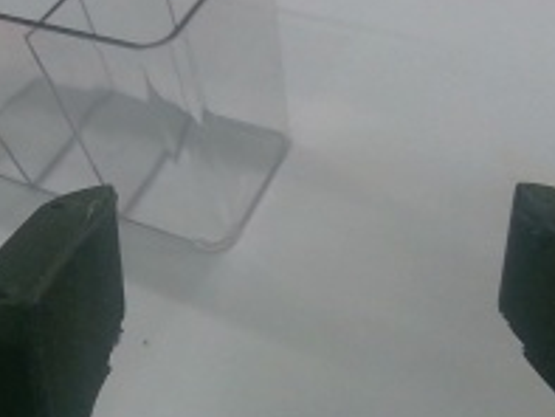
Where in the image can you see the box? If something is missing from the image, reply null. 83,63
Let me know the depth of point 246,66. approximately 18.4 cm
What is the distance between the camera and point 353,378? approximately 17.8 cm
